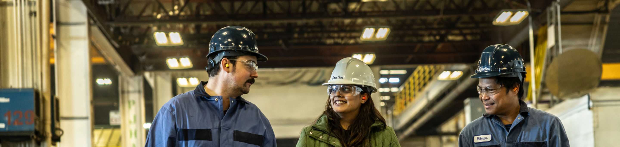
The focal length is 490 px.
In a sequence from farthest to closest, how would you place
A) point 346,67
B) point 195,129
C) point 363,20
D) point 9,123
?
point 363,20 > point 9,123 > point 346,67 > point 195,129

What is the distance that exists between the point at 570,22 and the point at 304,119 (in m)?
10.5

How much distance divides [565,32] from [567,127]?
263cm

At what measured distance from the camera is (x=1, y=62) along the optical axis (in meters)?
7.92

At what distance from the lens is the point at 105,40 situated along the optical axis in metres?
12.8

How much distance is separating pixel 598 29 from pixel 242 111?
418 inches

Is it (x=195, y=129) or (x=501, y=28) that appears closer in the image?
(x=195, y=129)

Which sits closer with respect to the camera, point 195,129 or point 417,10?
point 195,129

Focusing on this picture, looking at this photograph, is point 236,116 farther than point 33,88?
No

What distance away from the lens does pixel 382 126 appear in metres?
3.69

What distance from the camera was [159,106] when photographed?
18531 millimetres

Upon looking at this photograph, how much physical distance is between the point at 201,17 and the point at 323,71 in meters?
6.75

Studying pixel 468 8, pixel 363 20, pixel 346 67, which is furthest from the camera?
pixel 363 20

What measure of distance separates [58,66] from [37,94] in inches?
89.4

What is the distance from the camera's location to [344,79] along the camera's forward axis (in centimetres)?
375

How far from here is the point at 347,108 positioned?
3.68 meters

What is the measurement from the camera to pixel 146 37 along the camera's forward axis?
15461 millimetres

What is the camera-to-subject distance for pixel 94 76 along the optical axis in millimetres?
21141

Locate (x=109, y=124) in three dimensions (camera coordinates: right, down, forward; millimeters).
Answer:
(-9677, 2488, 23453)

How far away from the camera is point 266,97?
19.2 metres

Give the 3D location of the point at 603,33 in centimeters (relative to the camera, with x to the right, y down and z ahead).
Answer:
(678, -92, 1123)

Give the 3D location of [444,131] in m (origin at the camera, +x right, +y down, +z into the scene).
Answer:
(9.20, 3.95, 33.22)

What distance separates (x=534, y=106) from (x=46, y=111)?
10.7 m
